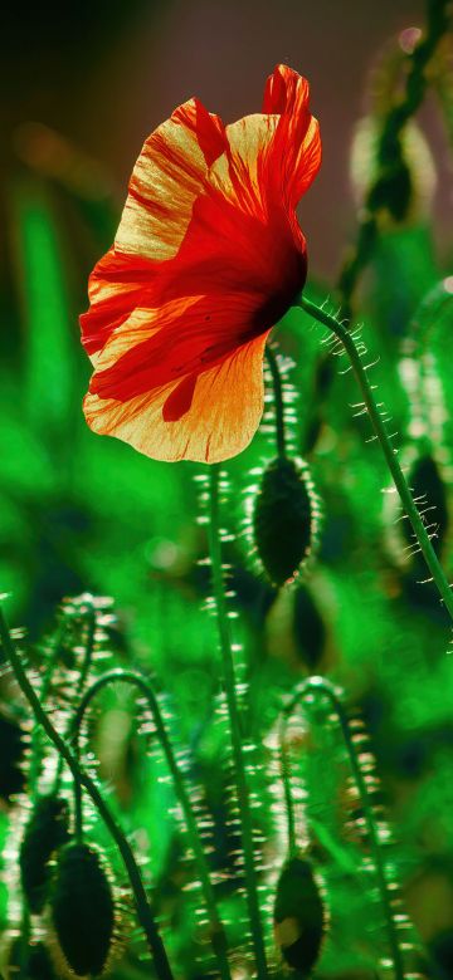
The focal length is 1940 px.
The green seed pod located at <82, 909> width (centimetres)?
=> From the image, the width of the green seed pod located at <82, 909> is estimated at 1 cm.
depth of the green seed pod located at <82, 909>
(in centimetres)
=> In camera coordinates, the green seed pod located at <82, 909> has a depth of 31 cm.
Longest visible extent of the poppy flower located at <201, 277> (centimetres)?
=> The longest measurement of the poppy flower located at <201, 277> is around 6 cm.
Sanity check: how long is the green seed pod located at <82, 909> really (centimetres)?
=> Based on the photo, the length of the green seed pod located at <82, 909> is estimated at 2 cm.
